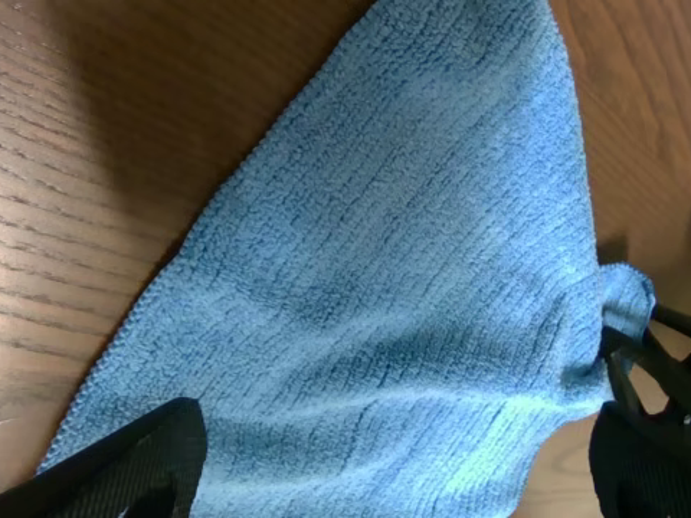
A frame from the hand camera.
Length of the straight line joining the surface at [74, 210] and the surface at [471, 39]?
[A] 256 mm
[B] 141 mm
B
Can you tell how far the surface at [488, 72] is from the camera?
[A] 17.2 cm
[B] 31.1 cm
A
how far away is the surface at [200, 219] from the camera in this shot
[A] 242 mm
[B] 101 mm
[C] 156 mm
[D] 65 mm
C
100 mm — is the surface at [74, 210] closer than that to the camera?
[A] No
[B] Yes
A
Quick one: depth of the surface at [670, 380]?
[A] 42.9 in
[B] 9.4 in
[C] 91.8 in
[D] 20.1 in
B
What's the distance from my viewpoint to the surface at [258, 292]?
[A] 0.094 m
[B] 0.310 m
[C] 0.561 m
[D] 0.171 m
D
